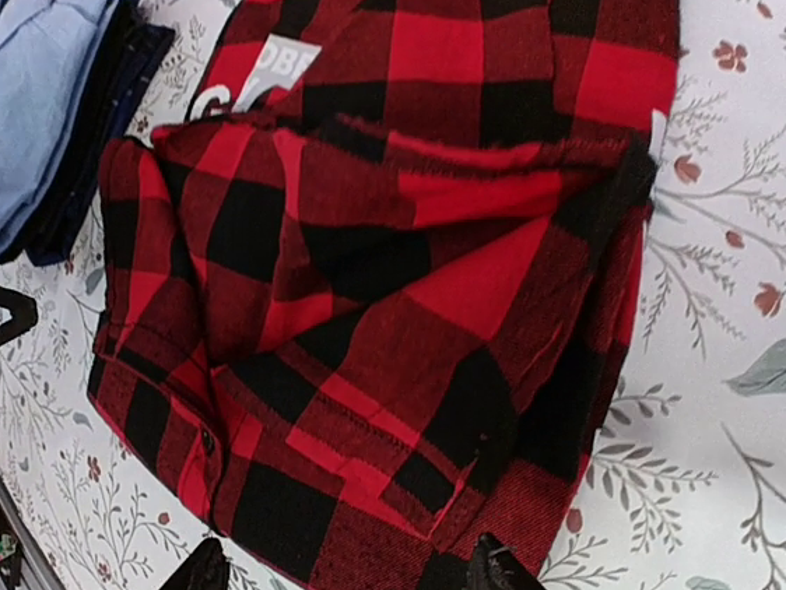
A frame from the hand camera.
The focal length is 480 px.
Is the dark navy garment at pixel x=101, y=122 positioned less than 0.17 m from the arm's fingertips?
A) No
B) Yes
A
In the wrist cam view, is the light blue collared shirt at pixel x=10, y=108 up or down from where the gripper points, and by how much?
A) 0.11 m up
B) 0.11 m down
A
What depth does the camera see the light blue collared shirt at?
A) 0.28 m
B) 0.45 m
A
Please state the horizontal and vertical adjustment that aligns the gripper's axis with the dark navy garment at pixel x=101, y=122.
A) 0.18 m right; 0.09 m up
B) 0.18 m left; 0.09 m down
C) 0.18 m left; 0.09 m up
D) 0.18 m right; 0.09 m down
C
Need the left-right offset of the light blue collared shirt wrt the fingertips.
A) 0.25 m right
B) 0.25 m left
B
